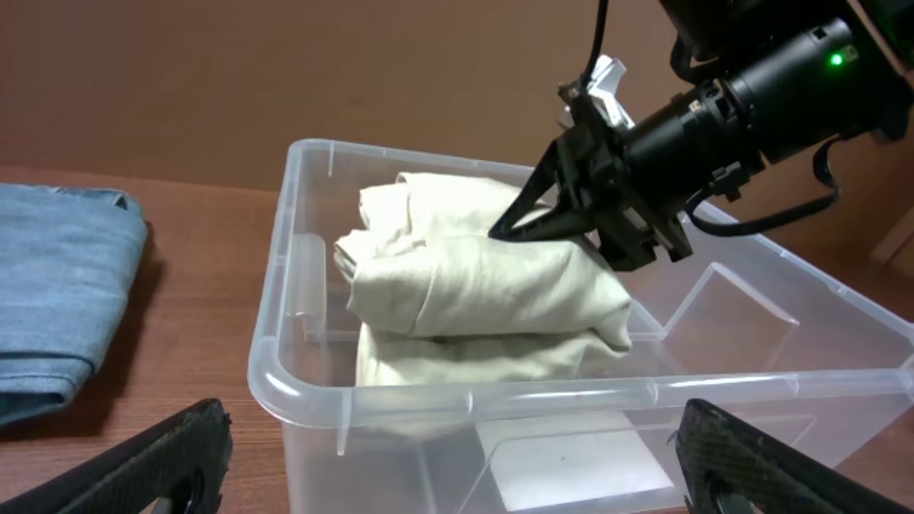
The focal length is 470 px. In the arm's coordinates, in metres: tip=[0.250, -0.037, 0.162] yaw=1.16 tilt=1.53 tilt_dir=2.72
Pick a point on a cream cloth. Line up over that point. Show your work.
Cream cloth: pixel (446, 283)
Spot straight below the gripper: below the picture
Error right in the picture ≈ 0.006 m
Error up in the picture ≈ 0.130 m
Picture right, in the arm's axes = (cos(yaw), sin(yaw)) = (cos(1.16), sin(1.16)) = (0.399, 0.917)
Picture up, in the arm's axes = (-sin(yaw), cos(yaw)) = (-0.917, 0.399)
Move = error right · picture right + error up · picture up = 0.006 · (0.399, 0.917) + 0.130 · (-0.917, 0.399) = (-0.117, 0.057) m
Goal = tip + move = (0.250, -0.037) + (-0.117, 0.057) = (0.133, 0.020) m
Length of the move = √((-0.117)² + 0.057²) = 0.130 m
Lined up before moving (within 0.02 m)? 0.130 ≥ 0.02, so no
